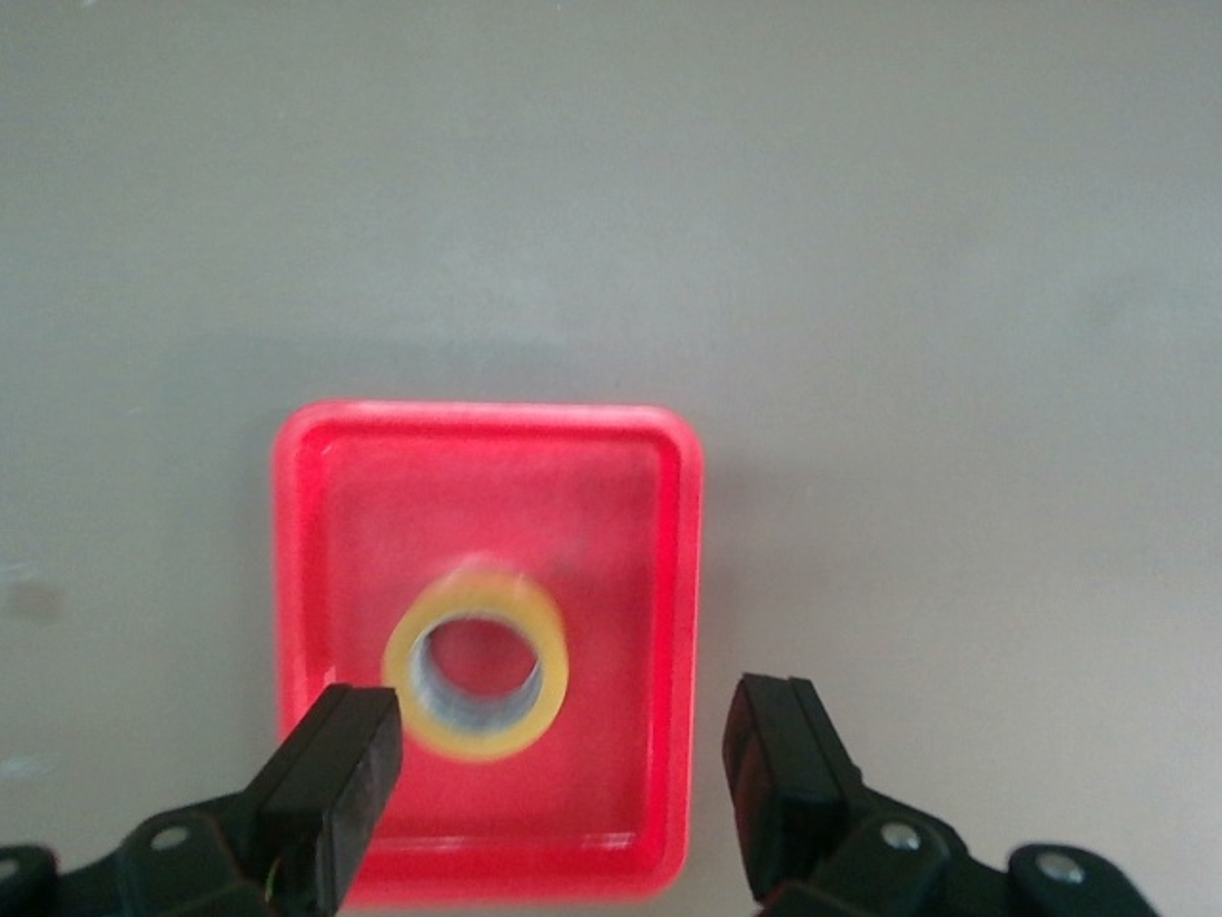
Measured across, the tape comes to 0.115 m.
From the viewpoint of this photo, the tape is 0.470 m away.
In this image, the depth of the red tray is roughly 0.494 m.
